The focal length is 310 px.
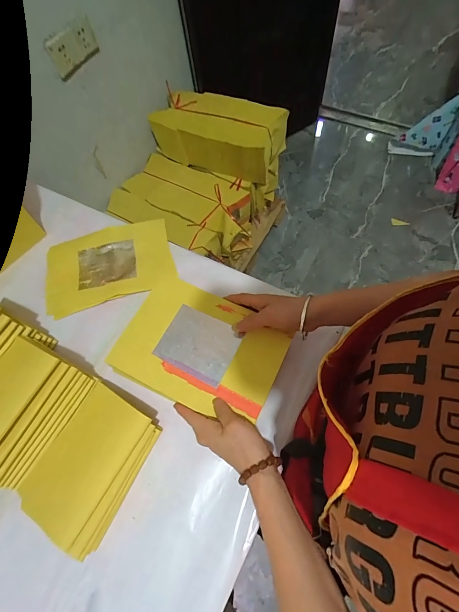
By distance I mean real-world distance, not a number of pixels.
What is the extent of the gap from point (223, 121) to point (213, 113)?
0.236 ft

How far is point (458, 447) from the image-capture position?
0.152 m

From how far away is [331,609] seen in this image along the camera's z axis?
0.252m

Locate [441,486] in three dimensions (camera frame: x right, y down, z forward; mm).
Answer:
(102, 87, 148)

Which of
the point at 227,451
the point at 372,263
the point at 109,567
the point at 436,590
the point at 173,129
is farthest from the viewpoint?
the point at 372,263

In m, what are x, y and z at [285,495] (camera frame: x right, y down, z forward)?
(0.058, 0.194, 0.314)

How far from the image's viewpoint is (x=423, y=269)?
1487 mm

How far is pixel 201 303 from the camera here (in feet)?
1.550

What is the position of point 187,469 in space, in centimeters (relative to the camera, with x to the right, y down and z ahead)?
(-5.9, 23.0, 43.1)

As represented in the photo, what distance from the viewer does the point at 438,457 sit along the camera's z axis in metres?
0.156

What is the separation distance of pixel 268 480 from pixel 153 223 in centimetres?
47.2

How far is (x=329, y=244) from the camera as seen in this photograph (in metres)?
1.628

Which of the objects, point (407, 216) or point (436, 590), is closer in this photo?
point (436, 590)

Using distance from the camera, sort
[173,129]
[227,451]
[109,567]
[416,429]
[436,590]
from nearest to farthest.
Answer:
1. [436,590]
2. [416,429]
3. [227,451]
4. [109,567]
5. [173,129]

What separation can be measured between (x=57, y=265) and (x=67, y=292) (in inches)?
2.60

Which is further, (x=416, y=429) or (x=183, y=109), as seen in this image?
(x=183, y=109)

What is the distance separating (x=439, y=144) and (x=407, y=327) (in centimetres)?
206.0

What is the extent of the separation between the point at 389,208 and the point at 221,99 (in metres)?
1.054

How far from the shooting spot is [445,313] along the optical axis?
18.9 centimetres

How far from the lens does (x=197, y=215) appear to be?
1200 mm

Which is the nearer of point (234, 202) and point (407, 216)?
point (234, 202)

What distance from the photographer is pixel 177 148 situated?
1.276 meters

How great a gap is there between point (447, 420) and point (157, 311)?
0.412 meters
